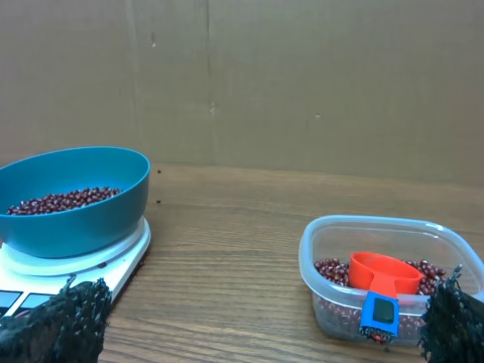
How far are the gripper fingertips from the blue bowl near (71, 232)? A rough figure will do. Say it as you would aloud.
two hundred seventy-four millimetres
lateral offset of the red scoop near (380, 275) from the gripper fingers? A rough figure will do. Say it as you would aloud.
right by eighty-six millimetres
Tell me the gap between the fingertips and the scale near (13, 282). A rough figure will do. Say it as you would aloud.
three hundred thirty-seven millimetres
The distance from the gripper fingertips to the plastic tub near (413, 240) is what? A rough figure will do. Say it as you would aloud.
two hundred eighty-nine millimetres
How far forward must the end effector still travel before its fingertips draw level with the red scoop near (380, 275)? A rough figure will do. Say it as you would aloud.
one hundred thirty-five millimetres
